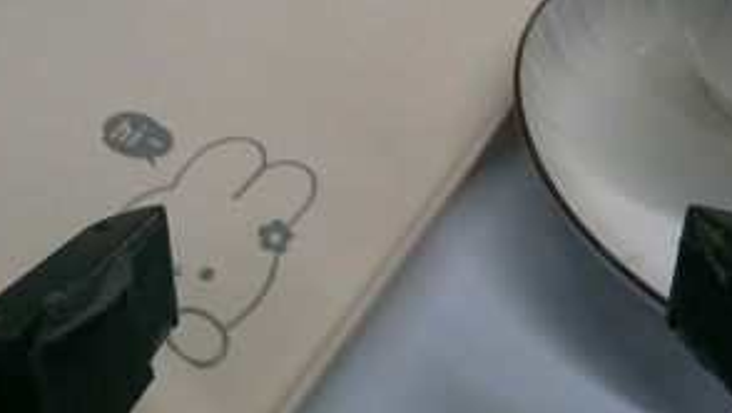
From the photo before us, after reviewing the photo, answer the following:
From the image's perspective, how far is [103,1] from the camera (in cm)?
25.4

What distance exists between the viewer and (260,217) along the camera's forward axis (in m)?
0.178

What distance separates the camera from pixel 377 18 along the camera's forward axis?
0.232 meters

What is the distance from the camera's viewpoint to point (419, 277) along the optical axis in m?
0.165

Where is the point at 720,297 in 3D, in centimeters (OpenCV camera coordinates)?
(5.2, 1.3, 7.8)

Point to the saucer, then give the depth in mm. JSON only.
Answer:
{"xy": [621, 160], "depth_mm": 176}

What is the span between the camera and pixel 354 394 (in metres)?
0.147

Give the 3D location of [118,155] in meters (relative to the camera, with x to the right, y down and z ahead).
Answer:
(-0.091, -0.019, 0.199)

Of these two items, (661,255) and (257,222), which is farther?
(257,222)

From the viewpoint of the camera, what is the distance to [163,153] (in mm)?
198

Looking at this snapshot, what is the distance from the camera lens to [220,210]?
0.595 ft

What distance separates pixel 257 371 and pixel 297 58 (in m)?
0.128

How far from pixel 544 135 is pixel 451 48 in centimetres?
6.8

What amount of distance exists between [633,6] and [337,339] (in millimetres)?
168

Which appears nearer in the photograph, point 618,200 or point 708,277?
point 708,277

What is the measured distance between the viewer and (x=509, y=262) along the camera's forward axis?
6.53 inches

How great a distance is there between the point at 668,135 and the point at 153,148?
0.598 feet

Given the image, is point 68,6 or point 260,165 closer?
point 260,165
